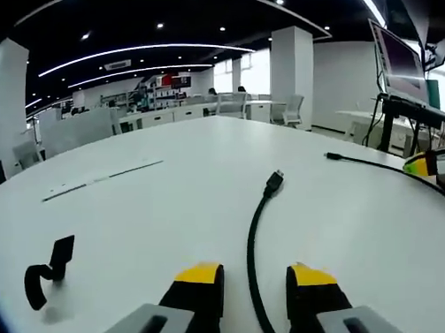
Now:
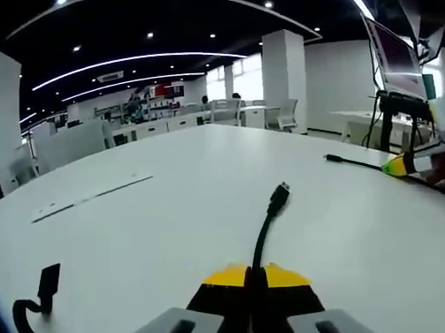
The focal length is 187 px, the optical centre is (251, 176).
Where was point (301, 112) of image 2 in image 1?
[306, 109]
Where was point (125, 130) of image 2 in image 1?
[130, 118]
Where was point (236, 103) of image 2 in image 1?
[243, 97]
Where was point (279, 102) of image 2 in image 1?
[285, 97]
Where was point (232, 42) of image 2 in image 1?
[241, 36]
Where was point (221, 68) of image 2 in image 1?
[229, 61]
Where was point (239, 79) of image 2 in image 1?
[246, 73]
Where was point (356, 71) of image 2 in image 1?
[364, 72]
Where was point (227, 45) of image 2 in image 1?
[236, 39]
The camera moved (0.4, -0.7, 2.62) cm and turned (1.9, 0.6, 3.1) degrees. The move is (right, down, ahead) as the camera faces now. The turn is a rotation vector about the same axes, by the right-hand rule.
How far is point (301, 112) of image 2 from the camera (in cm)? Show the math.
Match in image 1: (306, 109)
Lens distortion: too large to triangulate
Depth by eye ≈ 409.4 cm
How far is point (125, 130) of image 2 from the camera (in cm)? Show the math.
Match in image 1: (130, 118)
Lens distortion: too large to triangulate
Depth by eye ≈ 183.5 cm
